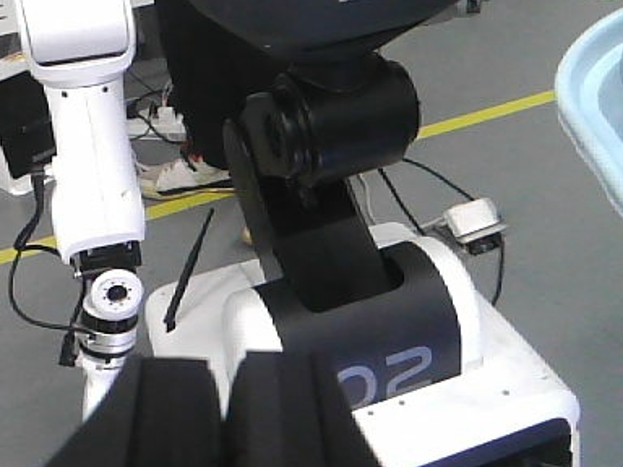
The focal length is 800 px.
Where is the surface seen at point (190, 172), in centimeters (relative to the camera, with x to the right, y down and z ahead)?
(-30.7, -15.4, 199.9)

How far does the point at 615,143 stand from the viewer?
34.4 cm

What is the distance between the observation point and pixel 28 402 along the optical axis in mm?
1454

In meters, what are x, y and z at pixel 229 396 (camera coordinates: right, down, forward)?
(-0.012, 0.023, 0.113)

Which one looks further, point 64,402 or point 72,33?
point 64,402

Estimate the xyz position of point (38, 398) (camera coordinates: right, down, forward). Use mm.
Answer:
(-511, 309, 1464)

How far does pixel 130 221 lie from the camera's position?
755mm

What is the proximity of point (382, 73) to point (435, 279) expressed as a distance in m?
0.28

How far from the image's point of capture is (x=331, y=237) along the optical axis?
100.1 centimetres

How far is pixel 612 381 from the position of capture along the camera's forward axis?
142.1cm

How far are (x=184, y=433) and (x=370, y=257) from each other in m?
0.90

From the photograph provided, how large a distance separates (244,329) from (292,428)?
833mm

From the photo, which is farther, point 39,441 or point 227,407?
point 39,441

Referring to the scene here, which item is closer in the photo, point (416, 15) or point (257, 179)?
point (416, 15)

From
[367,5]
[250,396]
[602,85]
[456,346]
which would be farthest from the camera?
[456,346]

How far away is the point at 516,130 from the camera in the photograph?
2.17 metres

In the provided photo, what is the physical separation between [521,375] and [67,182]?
1.931 ft

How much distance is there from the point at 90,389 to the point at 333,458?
0.83m

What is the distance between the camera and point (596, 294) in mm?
1604

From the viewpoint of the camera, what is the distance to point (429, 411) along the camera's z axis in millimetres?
969

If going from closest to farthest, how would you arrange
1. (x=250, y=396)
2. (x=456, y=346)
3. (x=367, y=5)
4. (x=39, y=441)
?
1. (x=250, y=396)
2. (x=367, y=5)
3. (x=456, y=346)
4. (x=39, y=441)

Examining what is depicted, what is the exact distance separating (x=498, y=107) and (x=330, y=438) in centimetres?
228.3

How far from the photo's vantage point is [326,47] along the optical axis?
27.88 inches
